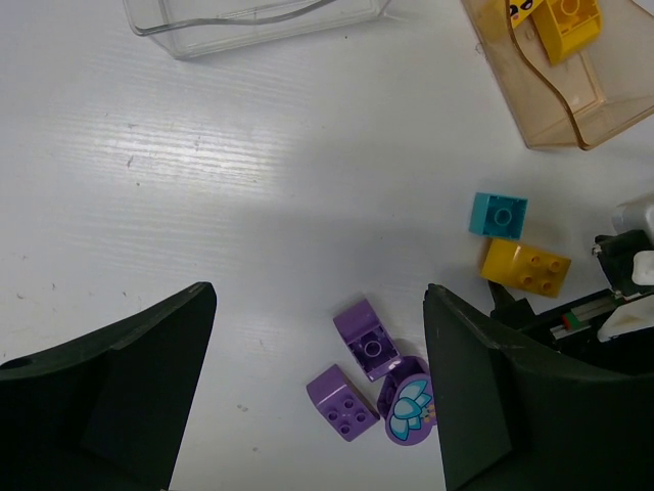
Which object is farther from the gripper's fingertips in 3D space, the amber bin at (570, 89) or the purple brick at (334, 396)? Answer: The amber bin.
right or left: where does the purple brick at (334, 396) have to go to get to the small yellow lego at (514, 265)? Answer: Right.
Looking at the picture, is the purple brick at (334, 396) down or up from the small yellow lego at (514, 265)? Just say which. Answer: Down.
